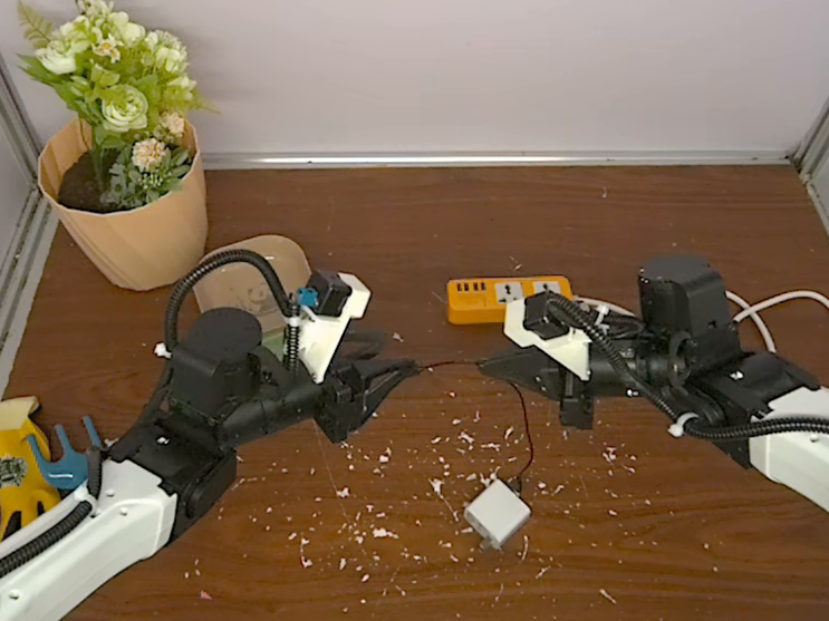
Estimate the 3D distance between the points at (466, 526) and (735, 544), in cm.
28.9
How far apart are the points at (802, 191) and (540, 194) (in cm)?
42.0
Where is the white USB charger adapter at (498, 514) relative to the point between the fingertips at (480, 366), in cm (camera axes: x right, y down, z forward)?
3.1, 17.5, 9.6
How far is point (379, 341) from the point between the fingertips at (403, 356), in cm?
2.6
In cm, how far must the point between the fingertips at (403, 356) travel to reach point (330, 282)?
14.2
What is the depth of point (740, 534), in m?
0.88
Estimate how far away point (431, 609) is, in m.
0.83
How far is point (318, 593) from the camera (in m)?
0.84
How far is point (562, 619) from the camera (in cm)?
82.0
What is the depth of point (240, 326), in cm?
64.2
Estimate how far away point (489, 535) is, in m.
0.86
